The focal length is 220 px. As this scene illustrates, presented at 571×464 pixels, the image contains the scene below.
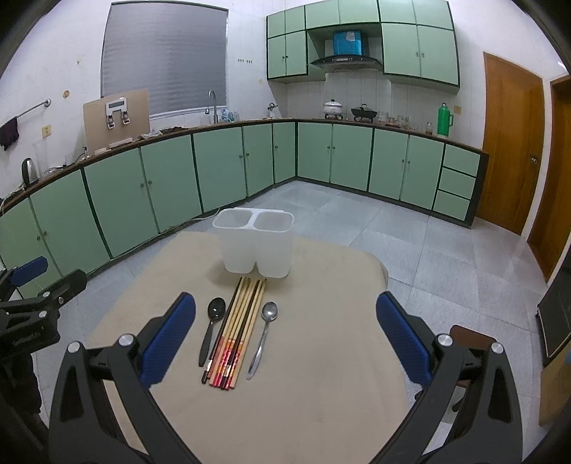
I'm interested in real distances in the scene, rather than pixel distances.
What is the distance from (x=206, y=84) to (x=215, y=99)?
0.22 meters

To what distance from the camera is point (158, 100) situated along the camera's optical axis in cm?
151.0

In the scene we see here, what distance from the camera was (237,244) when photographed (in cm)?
41.3

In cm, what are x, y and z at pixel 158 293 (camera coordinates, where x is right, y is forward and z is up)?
(-27.5, 40.1, -12.8)

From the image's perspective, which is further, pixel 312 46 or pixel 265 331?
pixel 312 46

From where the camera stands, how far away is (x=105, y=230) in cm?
111.9

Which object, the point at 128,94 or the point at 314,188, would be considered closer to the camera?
the point at 128,94

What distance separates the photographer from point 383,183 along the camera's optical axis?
2059 millimetres

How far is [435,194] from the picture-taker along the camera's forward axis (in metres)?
1.73

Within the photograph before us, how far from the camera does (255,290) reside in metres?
0.42

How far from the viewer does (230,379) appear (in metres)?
0.26

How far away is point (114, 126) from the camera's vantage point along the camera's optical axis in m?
1.07

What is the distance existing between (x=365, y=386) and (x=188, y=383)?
25.9 cm

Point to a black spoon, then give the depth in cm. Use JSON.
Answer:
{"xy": [216, 308], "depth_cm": 36.5}

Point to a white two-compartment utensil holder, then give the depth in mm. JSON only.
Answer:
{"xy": [256, 247], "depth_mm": 416}

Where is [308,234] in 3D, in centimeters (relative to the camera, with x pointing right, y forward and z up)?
(15.7, 158.5, -0.5)

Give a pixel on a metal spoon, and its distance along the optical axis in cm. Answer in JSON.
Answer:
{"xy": [264, 337], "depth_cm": 32.5}

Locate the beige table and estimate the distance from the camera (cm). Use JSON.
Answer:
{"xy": [314, 375], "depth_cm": 26.8}

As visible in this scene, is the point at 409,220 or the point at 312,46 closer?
the point at 409,220

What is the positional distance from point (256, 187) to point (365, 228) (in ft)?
3.77
